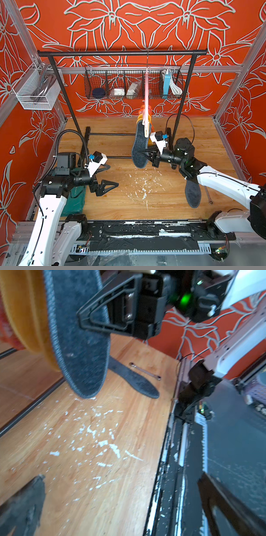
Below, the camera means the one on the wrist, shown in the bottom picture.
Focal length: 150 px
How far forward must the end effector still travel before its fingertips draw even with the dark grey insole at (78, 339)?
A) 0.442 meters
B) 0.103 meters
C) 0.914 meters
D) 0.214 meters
B
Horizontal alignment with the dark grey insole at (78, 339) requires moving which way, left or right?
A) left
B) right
A
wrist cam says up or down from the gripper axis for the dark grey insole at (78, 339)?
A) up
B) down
A
